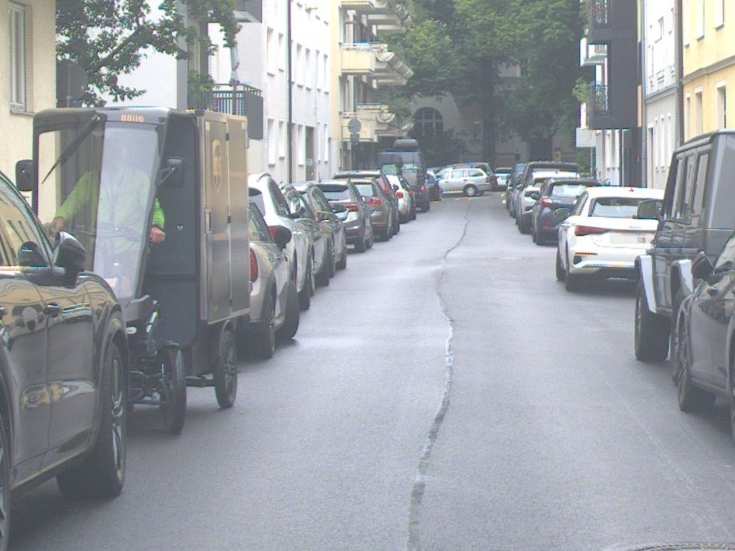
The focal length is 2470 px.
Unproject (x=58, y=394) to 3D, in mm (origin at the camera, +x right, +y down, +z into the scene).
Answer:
(-1269, 486, 10234)

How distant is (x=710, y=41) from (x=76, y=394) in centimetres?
5353

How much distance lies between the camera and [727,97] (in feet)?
197

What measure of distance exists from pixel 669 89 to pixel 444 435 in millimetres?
62952

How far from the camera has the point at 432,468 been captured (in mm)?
13077

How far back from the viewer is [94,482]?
11.8 meters

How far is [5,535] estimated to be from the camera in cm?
907

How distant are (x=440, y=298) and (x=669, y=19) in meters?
47.5

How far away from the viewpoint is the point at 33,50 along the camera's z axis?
3434 cm

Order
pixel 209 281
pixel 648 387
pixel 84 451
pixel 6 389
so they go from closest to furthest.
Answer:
pixel 6 389 → pixel 84 451 → pixel 209 281 → pixel 648 387

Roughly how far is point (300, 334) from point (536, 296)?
7991 millimetres

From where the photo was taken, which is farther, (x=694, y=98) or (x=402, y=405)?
(x=694, y=98)

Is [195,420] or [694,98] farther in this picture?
[694,98]

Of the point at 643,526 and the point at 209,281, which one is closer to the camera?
the point at 643,526

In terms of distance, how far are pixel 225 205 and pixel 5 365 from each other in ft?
23.2

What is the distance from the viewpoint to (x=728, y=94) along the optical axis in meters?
57.4

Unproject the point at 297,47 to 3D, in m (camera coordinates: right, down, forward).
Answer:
(-2.23, -7.23, 79.08)

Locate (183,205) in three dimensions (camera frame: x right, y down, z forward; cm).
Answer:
(-118, -45, 1591)

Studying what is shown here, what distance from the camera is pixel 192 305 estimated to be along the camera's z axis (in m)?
16.0

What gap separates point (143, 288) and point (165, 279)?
416 mm

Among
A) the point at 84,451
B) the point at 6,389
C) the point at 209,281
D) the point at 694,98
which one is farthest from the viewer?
the point at 694,98

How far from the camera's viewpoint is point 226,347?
16.3m

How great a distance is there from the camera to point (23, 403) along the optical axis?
9.47m
